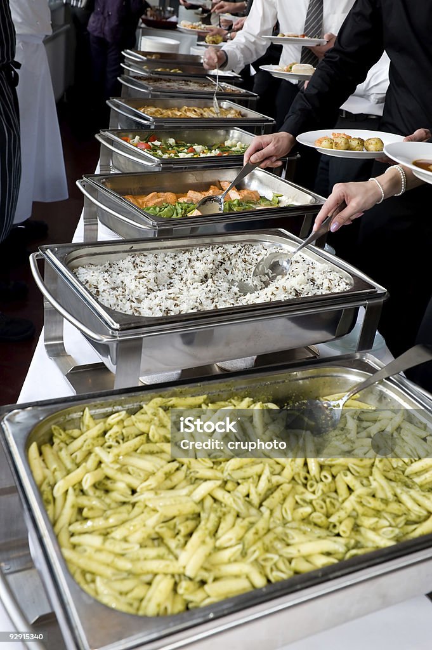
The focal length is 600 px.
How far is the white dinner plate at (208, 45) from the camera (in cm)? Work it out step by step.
Opposite edges: (196, 45), (222, 45)
Actual span across the view ≈ 19.0 cm
Span in pixels = 222 − 196 = 26 px
Distance from the camera = focal length × actual span ÷ span in pixels = 600 × 19.0 ÷ 26 = 438.5 cm
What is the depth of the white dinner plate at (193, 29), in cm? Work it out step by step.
Opposite edges: (177, 26), (210, 31)
Actual span across the view ≈ 28.3 cm
Span in pixels = √((210 − 177)² + (31 − 26)²) = 33 px
Distance from the camera = focal length × actual span ÷ span in pixels = 600 × 28.3 ÷ 33 = 514.5 cm
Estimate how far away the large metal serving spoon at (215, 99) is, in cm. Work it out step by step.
Opposite edges: (216, 69), (217, 115)
Actual span across the view ≈ 22.8 cm
Span in pixels = √((217 − 216)² + (115 − 69)²) = 46 px
Distance from the camera = focal length × actual span ÷ span in pixels = 600 × 22.8 ÷ 46 = 297.4 cm
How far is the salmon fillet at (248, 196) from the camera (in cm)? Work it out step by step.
Opposite edges: (239, 194), (260, 196)
Actual span across the view ≈ 6.9 cm
Span in pixels = √((260 − 239)² + (196 − 194)²) = 21 px
Distance from the camera = focal length × actual span ÷ span in pixels = 600 × 6.9 ÷ 21 = 197.1 cm
